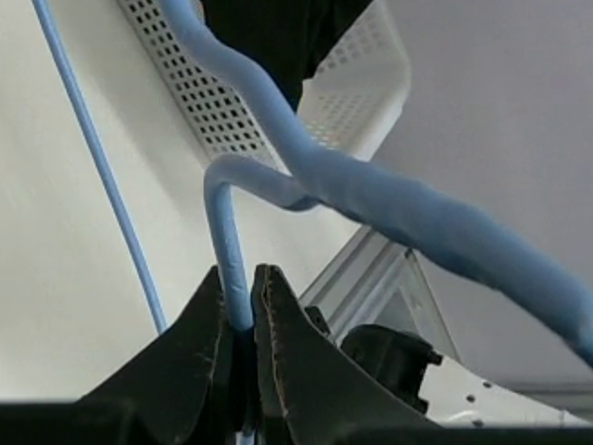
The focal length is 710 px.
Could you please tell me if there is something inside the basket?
Yes, there is something in it.

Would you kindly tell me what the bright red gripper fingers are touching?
The gripper fingers are black, not red.

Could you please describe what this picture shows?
A dark gripper holds a light blue, rod-like object above a pale surface, with a white perforated basket holding something black in the background.

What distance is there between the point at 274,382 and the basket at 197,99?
50.5 cm

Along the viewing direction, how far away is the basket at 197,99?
57.1 cm

